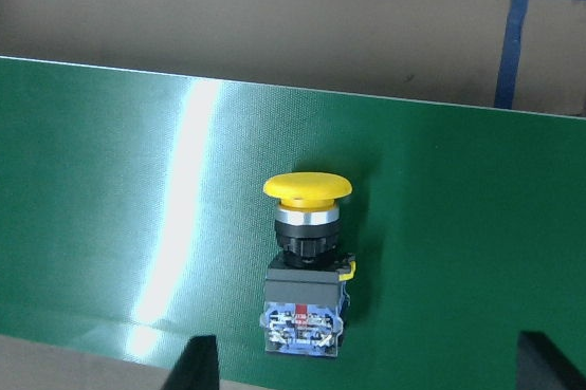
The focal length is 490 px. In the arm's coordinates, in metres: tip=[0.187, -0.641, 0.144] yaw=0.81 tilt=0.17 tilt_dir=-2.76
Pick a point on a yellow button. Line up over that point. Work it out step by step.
Yellow button: pixel (308, 191)
Spot straight below the gripper: (378, 286)
Gap right in the picture ≈ -0.028 m
Gap up in the picture ≈ 0.048 m
Picture right, in the arm's axes = (cos(yaw), sin(yaw)) = (cos(0.81), sin(0.81)) = (0.689, 0.724)
Picture up, in the arm's axes = (-sin(yaw), cos(yaw)) = (-0.724, 0.689)
Move = gap right × picture right + gap up × picture up = -0.028 × (0.689, 0.724) + 0.048 × (-0.724, 0.689) = (-0.054, 0.013) m
Target = tip + move = (0.187, -0.641) + (-0.054, 0.013) = (0.133, -0.628) m
Distance to move = √((-0.054)² + 0.013²) = 0.056 m
Lined up to begin with (within 0.02 m)? 0.056 ≥ 0.02, so no
